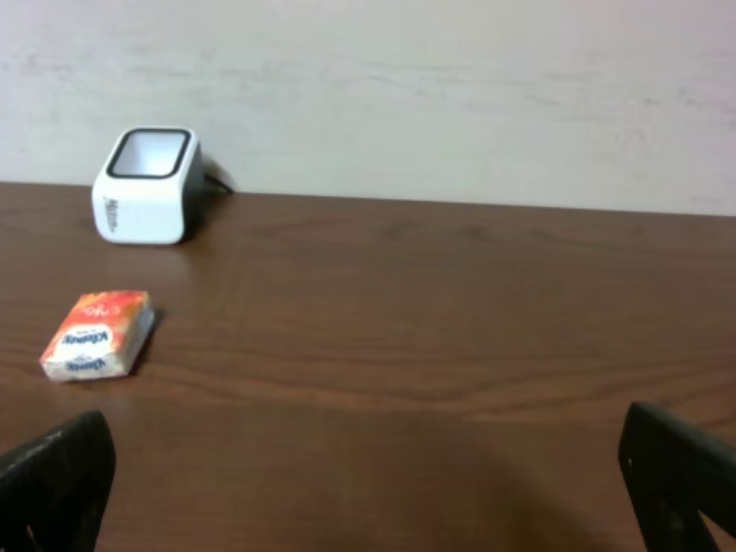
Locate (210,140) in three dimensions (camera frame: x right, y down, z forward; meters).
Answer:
(-0.186, -0.161, 0.584)

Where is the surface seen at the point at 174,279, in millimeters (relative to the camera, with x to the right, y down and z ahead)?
(-174, 3, 441)

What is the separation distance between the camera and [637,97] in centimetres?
53.4

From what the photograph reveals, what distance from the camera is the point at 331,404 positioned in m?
0.322

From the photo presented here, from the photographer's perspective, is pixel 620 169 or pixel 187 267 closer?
pixel 187 267

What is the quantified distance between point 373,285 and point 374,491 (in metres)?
0.205

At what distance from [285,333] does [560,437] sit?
0.669ft

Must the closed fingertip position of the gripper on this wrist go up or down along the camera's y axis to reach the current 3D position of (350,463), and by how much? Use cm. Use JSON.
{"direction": "down", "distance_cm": 7.3}

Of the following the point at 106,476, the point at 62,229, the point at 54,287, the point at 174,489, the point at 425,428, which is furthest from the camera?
the point at 62,229

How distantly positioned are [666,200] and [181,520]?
0.604m

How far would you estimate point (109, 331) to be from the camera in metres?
0.326

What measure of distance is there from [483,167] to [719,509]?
544 mm

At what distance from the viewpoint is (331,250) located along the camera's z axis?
0.497 metres

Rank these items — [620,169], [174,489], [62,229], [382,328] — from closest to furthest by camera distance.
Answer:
[174,489] → [382,328] → [62,229] → [620,169]

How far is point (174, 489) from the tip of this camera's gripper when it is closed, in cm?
21.4

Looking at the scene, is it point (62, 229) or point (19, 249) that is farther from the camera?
point (62, 229)

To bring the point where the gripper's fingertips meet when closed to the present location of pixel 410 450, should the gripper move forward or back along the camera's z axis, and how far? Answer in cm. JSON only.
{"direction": "forward", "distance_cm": 19.8}

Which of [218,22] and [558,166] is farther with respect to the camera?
[558,166]

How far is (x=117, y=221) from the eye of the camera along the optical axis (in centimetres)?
47.7

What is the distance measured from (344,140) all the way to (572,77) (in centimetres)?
25.5

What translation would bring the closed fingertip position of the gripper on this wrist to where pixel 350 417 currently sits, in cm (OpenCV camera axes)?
(-0.9, 5.5, 21.8)

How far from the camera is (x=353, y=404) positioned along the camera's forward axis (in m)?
0.322

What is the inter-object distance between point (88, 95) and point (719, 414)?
26.46 inches

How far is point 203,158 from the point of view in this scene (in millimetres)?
597

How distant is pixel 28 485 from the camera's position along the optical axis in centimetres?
7.0

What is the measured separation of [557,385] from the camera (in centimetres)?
34.4

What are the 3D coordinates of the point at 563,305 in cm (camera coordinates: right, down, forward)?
(16.6, 2.5, 42.5)
